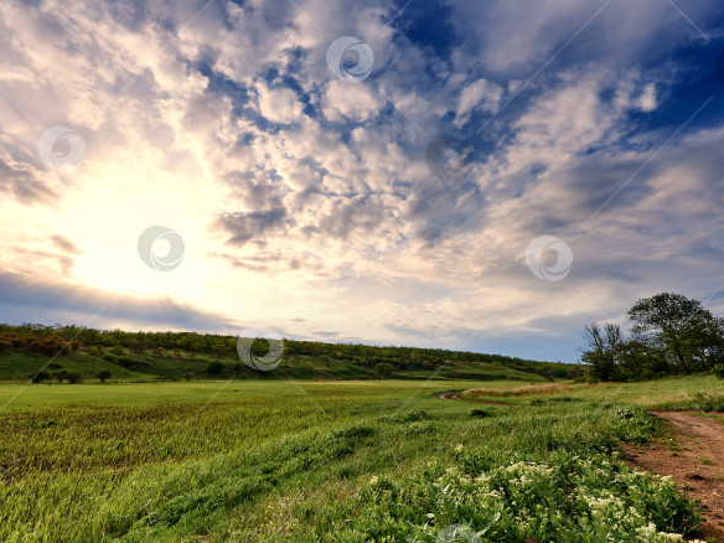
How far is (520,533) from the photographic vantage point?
5.76m

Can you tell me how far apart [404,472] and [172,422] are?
2270 centimetres

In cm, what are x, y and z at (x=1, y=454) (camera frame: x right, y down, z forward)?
(-1694, 860, 1492)

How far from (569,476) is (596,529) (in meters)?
3.46

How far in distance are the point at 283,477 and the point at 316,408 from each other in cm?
2462

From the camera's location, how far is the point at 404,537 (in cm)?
589

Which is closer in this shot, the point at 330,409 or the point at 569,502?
the point at 569,502

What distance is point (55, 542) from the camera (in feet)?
26.1

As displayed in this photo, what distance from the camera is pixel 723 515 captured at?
7.89 metres

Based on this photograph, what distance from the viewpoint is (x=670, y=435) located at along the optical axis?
15.8 metres

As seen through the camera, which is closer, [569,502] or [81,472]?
[569,502]

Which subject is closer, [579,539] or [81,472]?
[579,539]

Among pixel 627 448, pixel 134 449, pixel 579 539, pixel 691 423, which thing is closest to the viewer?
pixel 579 539

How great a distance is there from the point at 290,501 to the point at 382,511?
3.73 m

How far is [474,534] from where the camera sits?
534cm

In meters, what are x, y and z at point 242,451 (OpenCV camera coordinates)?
(-6.08, 8.97, 16.94)

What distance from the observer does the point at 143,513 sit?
33.4ft

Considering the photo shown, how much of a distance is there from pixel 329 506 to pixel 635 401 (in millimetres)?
41174

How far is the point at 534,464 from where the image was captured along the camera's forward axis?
9.47m

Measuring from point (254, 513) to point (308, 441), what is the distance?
867 cm

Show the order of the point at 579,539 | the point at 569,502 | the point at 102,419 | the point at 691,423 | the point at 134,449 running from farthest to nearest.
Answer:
the point at 102,419 > the point at 691,423 > the point at 134,449 > the point at 569,502 > the point at 579,539

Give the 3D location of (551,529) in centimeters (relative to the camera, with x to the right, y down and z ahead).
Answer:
(309, 435, 625)

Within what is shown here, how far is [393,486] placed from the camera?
8.70m
